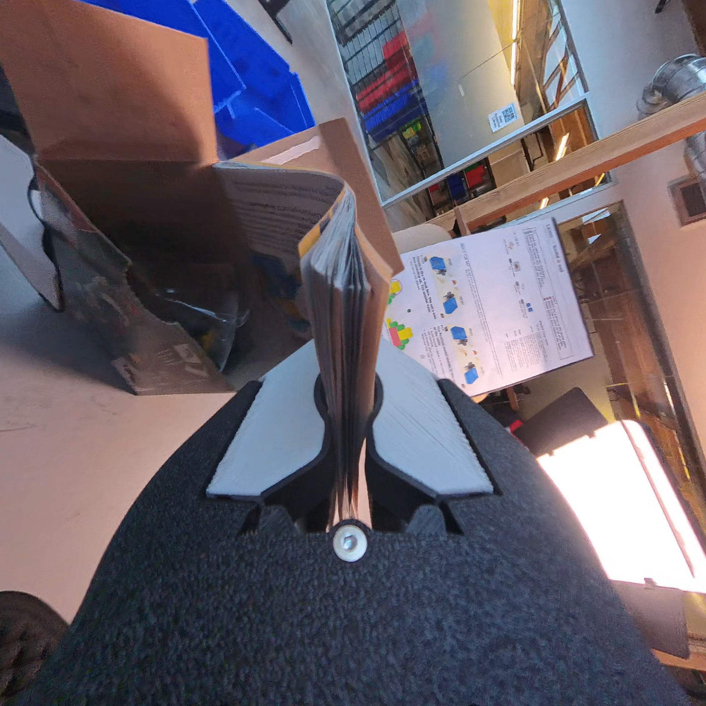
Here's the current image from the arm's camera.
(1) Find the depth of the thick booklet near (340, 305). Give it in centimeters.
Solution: approx. 6.6 cm
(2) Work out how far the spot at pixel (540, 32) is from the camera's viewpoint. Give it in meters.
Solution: approx. 3.264 m
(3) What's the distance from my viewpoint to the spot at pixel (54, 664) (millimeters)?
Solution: approx. 42 mm
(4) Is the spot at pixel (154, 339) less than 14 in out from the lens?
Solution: yes
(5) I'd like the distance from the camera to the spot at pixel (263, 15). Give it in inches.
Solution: approx. 97.7 in
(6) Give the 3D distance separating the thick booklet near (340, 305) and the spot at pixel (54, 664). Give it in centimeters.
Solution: approx. 7.2 cm
